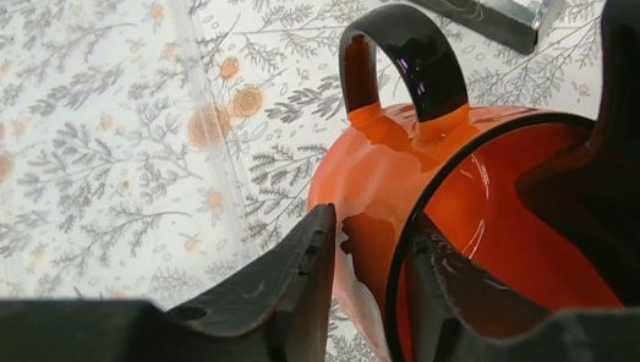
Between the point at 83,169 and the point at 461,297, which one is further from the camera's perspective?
the point at 83,169

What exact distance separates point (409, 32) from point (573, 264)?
0.311ft

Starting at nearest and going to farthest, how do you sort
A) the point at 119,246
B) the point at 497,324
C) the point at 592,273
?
the point at 497,324 < the point at 592,273 < the point at 119,246

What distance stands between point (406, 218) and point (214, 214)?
0.352m

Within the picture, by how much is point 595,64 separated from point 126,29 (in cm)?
42.7

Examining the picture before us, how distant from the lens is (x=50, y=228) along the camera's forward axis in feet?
1.654

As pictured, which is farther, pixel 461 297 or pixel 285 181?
pixel 285 181

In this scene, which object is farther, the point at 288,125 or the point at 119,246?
the point at 119,246

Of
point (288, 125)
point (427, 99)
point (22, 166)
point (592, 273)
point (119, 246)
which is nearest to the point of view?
point (427, 99)

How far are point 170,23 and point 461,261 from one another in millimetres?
472

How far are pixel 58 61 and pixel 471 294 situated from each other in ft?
1.828

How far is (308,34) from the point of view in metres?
0.458

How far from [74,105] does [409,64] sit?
18.97 inches

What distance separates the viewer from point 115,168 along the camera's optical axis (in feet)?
1.623

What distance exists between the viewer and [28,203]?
51.8cm

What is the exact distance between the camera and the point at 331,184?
16.2 centimetres

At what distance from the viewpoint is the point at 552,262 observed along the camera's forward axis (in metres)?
0.166

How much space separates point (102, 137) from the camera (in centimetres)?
50.7

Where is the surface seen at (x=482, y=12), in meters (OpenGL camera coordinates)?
(0.122, 0.126, -0.377)

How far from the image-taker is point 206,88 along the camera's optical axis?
481 millimetres

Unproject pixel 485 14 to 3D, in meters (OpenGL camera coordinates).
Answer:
(0.124, 0.125, -0.378)

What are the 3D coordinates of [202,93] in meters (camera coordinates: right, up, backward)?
(-0.104, 0.079, -0.481)

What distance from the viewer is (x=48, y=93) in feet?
1.765
